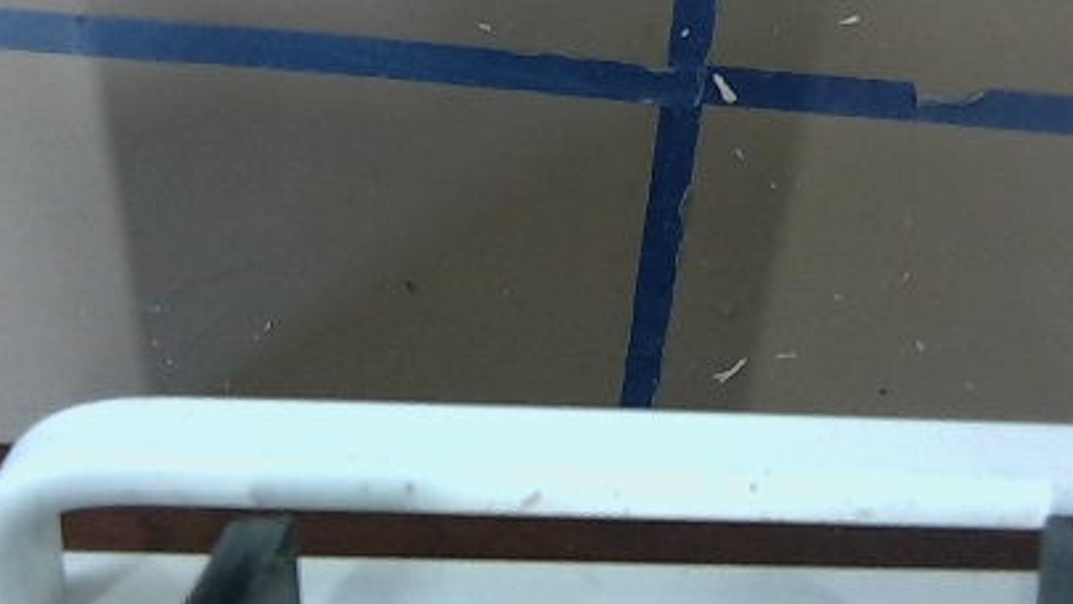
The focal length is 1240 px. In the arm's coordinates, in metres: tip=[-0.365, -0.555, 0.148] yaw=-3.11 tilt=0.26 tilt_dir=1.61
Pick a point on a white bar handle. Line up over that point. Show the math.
White bar handle: pixel (639, 454)
Going straight down, the gripper lands at: (638, 108)
Gap right in the image ≈ -0.004 m
Gap up in the image ≈ 0.019 m, ignoring height (the point only appears below the landing spot because of the viewpoint)
Image right, in the arm's axes = (cos(yaw), sin(yaw)) = (cos(-3.11), sin(-3.11)) = (-1.000, -0.032)
Image up, in the arm's axes = (-sin(yaw), cos(yaw)) = (0.032, -1.000)
Move = gap right · image right + gap up · image up = -0.004 · (-1.000, -0.032) + 0.019 · (0.032, -1.000) = (0.005, -0.019) m
Target = tip + move = (-0.365, -0.555) + (0.005, -0.019) = (-0.360, -0.574) m
Length of the move = √(0.005² + (-0.019)²) = 0.01965 m
Already lined up (within 0.02 m)? 0.01965 < 0.02, so yes
